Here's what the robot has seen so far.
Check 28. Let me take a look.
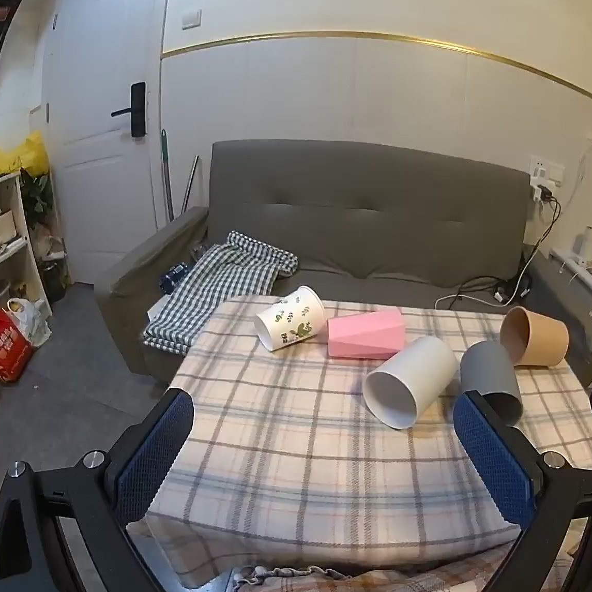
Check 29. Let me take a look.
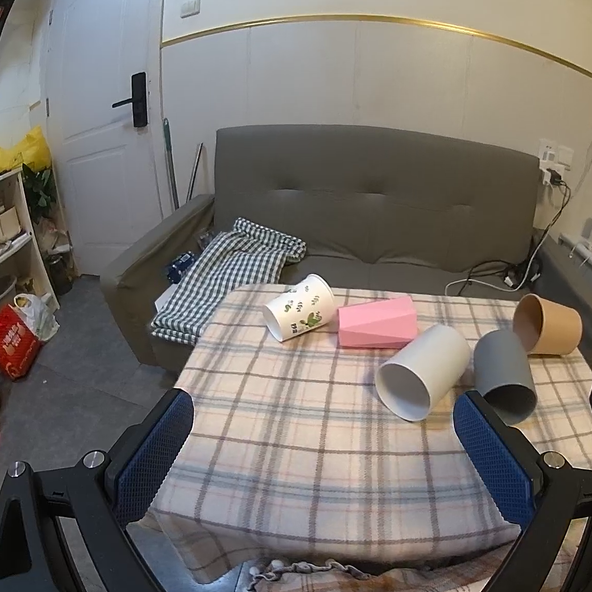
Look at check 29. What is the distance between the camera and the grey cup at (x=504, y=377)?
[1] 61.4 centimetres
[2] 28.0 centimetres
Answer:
2
